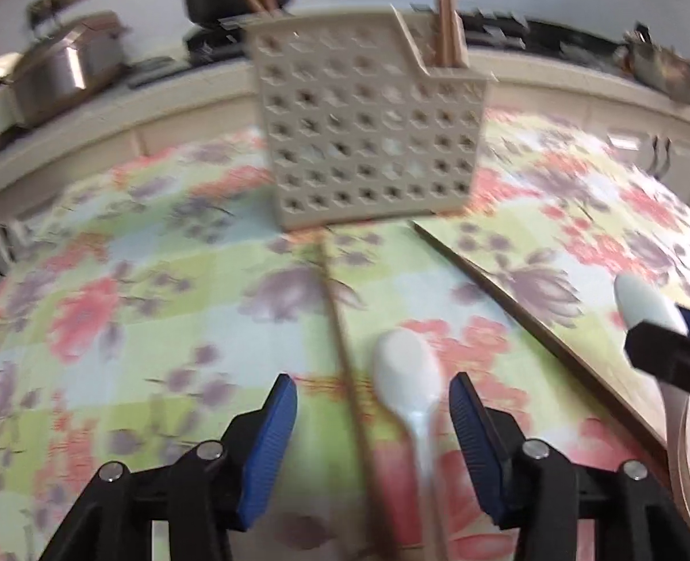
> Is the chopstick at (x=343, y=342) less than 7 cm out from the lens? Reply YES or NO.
NO
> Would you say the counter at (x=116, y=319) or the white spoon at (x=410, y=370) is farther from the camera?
The counter
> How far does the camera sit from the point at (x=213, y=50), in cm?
~51.4 cm
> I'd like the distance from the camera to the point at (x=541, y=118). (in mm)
~465 mm
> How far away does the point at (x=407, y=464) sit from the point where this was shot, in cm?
~13.2 cm
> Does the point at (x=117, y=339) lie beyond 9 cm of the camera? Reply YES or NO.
YES
